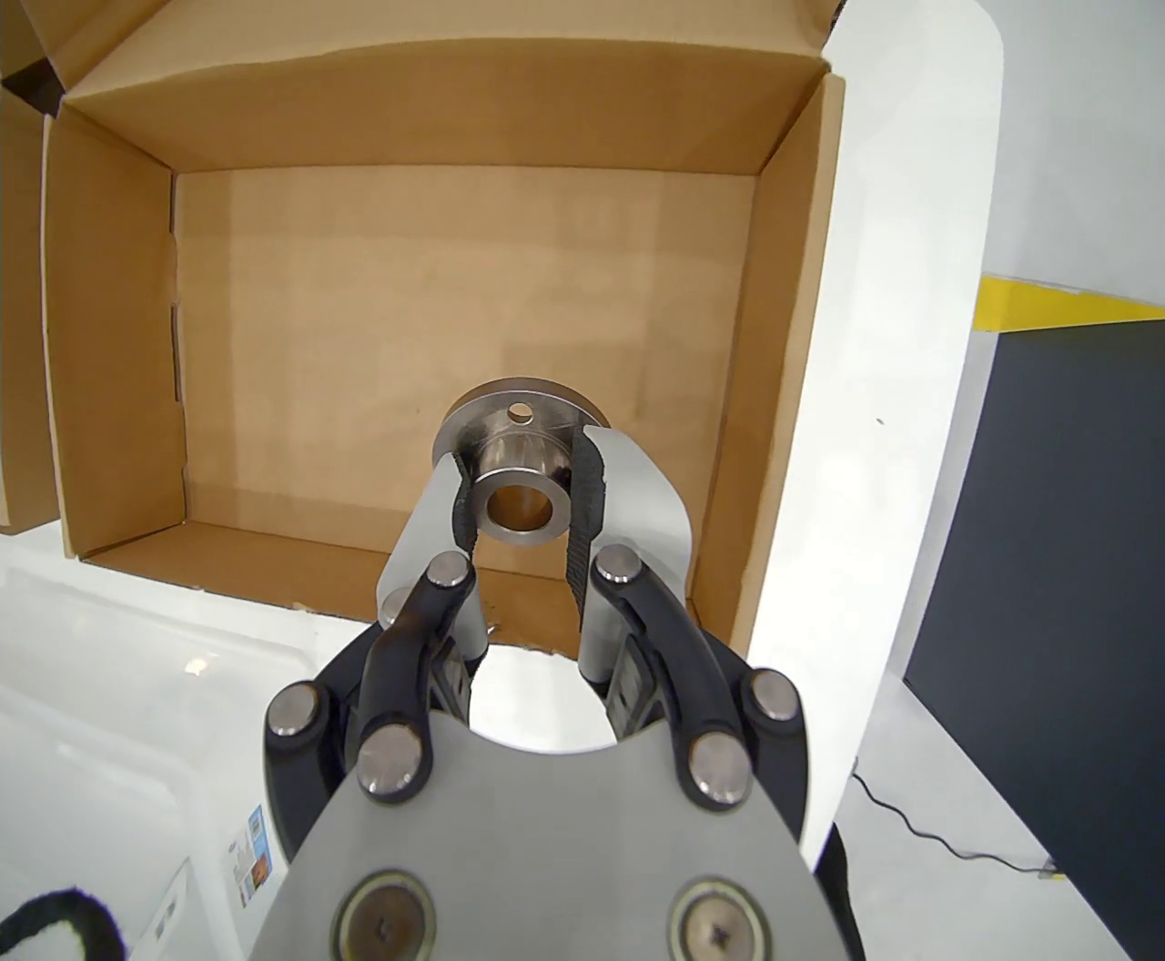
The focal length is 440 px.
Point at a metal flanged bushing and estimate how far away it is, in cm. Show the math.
Position in the image: (511, 429)
Edge pixels: (483, 530), (542, 380)
Apparent span = sqrt((542 - 483)**2 + (530 - 380)**2) = 161 px
Real span ~ 4.8 cm
Depth = focal length * real span / apparent span = 440 * 4.8 / 161 = 13.1 cm
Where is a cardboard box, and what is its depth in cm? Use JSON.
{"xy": [313, 221], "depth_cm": 22.0}
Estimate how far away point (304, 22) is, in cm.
14.8
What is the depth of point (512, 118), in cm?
17.1
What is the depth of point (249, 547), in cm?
23.6
